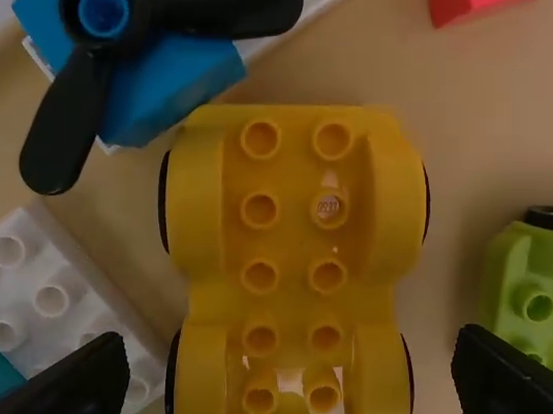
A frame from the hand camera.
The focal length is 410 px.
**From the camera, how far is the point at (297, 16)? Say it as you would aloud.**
Eight centimetres.

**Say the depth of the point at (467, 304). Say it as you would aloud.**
Thirteen centimetres.

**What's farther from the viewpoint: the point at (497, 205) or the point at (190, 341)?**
The point at (497, 205).

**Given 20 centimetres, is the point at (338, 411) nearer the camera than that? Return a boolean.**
True

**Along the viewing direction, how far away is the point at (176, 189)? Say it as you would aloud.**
Nine centimetres.

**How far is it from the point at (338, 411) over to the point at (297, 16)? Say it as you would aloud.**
Ten centimetres.

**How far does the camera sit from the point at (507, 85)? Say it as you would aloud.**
Twelve centimetres.

